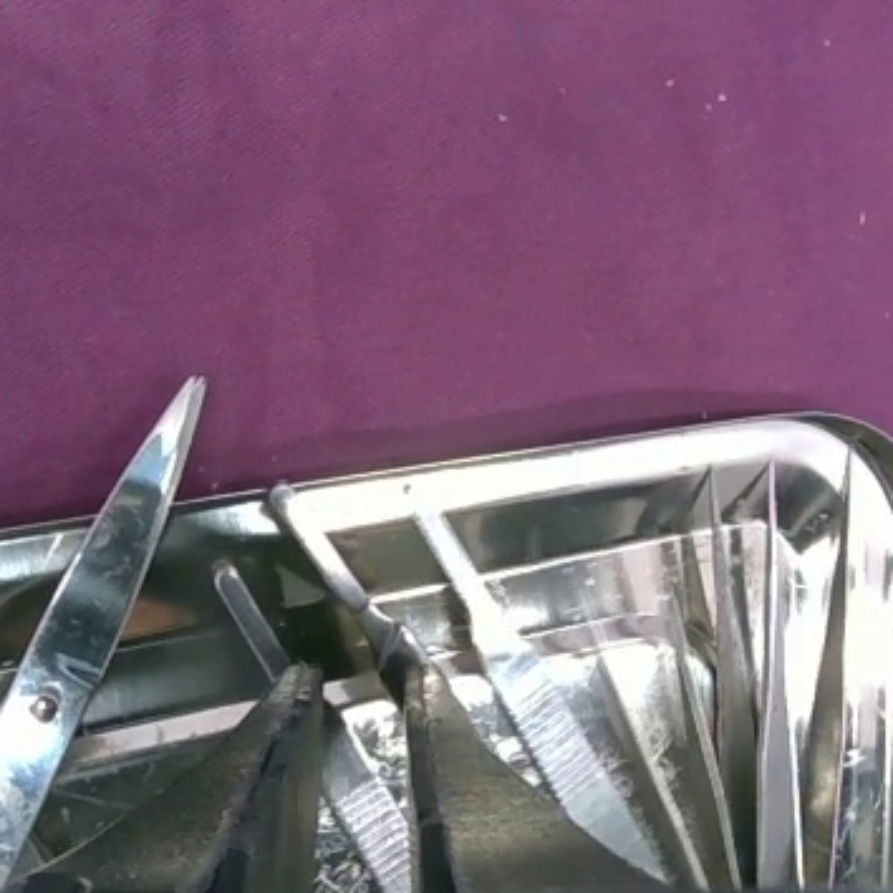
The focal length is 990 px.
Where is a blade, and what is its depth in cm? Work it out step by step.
Position in the image: (16, 763)
Edges: (42, 618), (113, 652)
Span in the image = √((113 - 42)² + (652 - 618)²) = 79 px
Actual span ≈ 1.1 cm
Depth = focal length × actual span / span in the image = 990 × 1.1 / 79 = 13.8 cm
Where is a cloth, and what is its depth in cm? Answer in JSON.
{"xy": [465, 175], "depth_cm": 15.0}
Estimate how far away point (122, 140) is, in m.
0.132
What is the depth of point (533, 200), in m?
0.154
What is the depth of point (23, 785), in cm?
13.3
